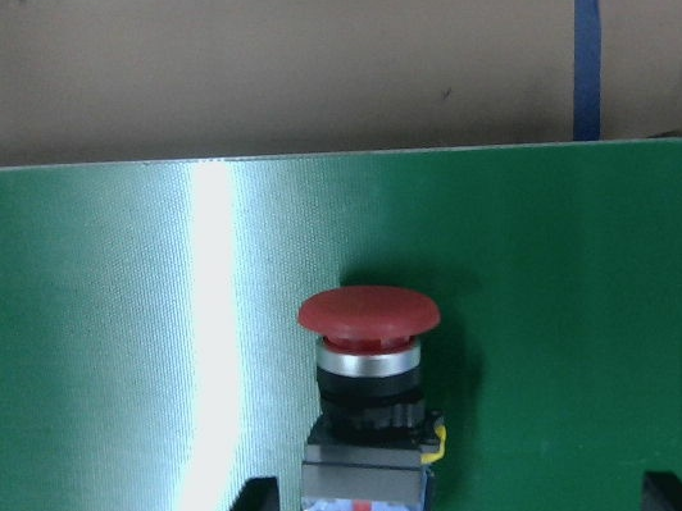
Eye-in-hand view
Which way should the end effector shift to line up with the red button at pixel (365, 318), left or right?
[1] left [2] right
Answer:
[1]
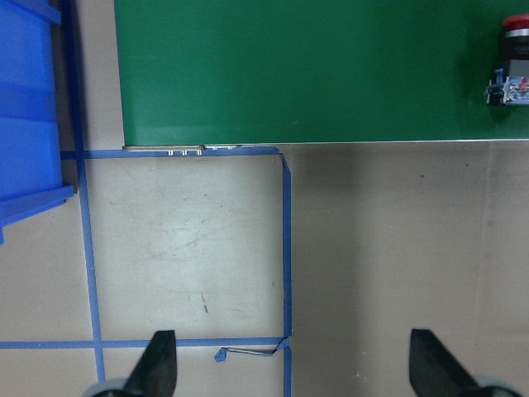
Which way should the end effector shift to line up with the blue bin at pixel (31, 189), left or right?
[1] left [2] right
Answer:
[1]
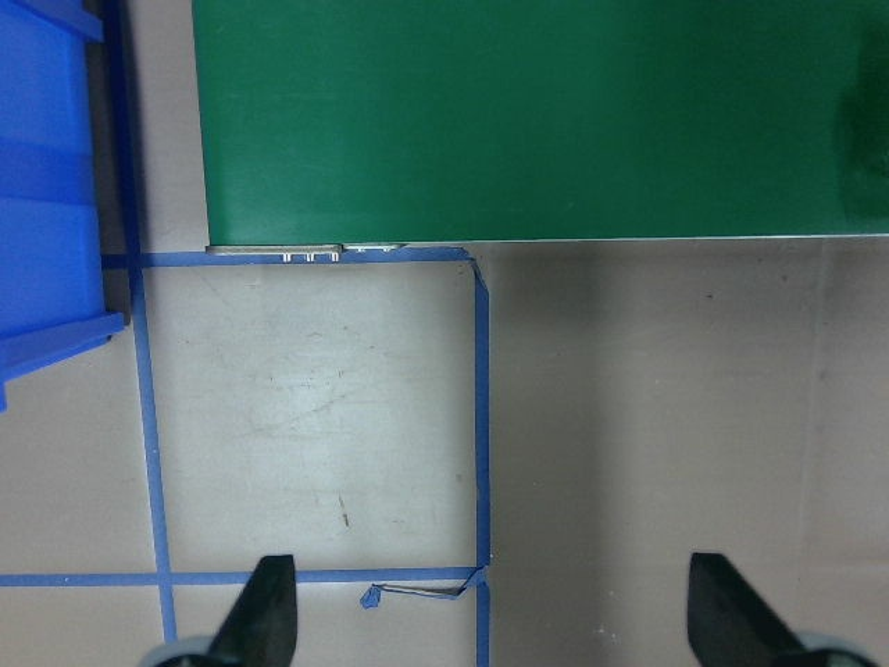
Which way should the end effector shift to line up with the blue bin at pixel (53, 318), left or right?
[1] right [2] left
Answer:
[2]
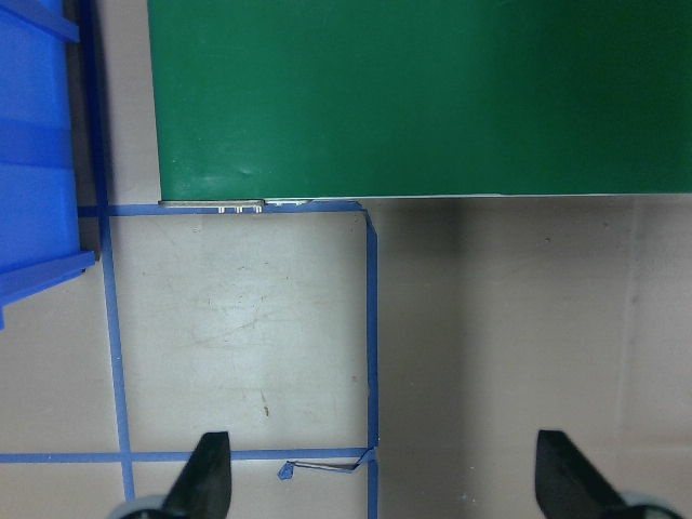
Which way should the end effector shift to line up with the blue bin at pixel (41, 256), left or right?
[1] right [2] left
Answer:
[2]
